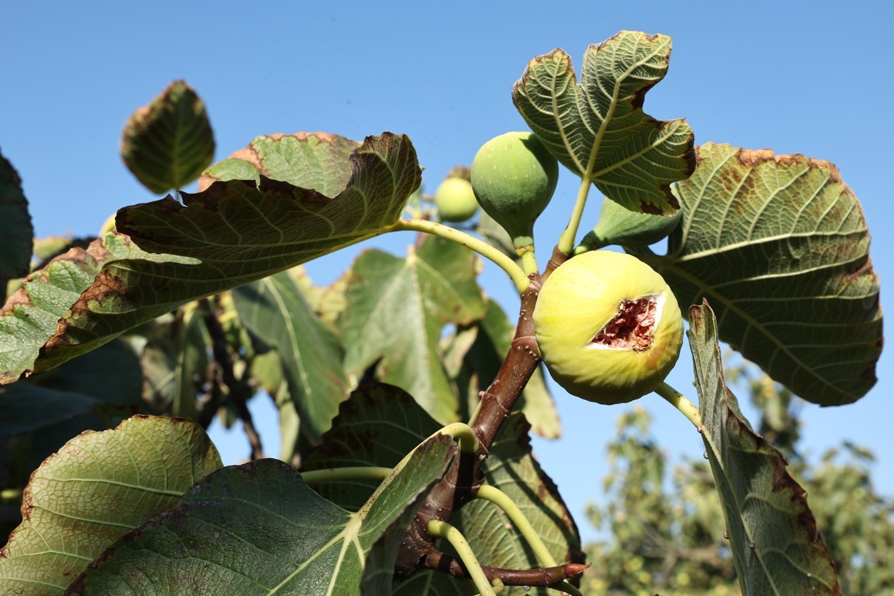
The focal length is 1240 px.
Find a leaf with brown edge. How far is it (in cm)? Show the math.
Pixel: (779, 268)
Edge pixels: (701, 146), (862, 395)
Span in the image = √((862 − 701)² + (395 − 146)²) = 297 px
Actual span ≈ 11.6 cm
Depth = focal length × actual span ÷ span in the image = 1240 × 11.6 ÷ 297 = 48.4 cm
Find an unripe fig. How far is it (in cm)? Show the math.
Pixel: (607, 327)
Edge pixels: (571, 259), (643, 395)
Span in the image = √((643 − 571)² + (395 − 259)²) = 154 px
Actual span ≈ 4.8 cm
Depth = focal length × actual span ÷ span in the image = 1240 × 4.8 ÷ 154 = 38.6 cm
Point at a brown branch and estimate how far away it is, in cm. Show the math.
Pixel: (483, 427)
Edge pixels: (405, 577), (566, 255)
Span in the image = √((566 − 405)² + (577 − 255)²) = 360 px
Actual span ≈ 12.0 cm
Depth = focal length × actual span ÷ span in the image = 1240 × 12.0 ÷ 360 = 41.3 cm
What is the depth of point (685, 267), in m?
0.49
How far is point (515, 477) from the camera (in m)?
0.51
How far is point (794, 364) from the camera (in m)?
0.52
